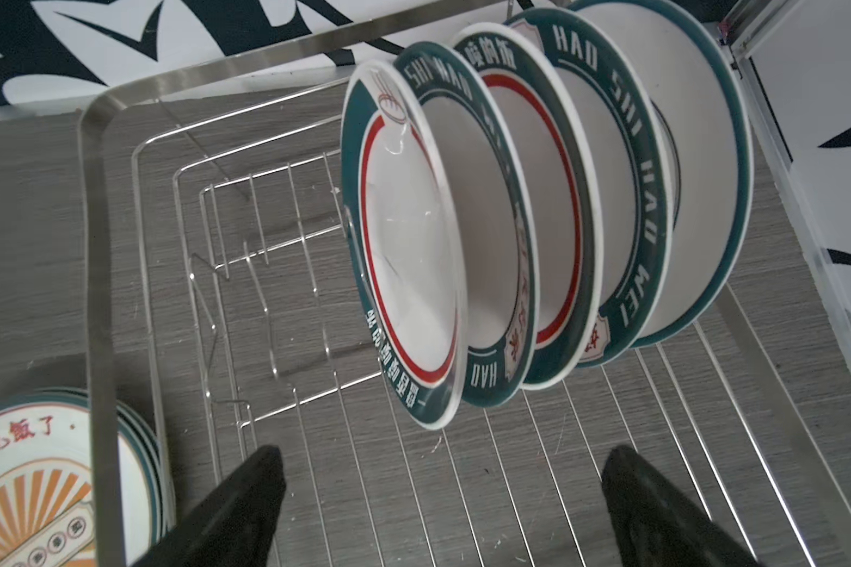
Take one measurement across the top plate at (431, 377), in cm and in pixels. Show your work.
True size ≈ 16.4 cm
Edge pixels: (369, 61), (440, 427)
Apparent size = √((440 - 369)² + (427 - 61)²) = 373 px
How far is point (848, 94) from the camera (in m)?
0.327
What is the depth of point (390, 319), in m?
0.247
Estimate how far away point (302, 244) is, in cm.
30.8
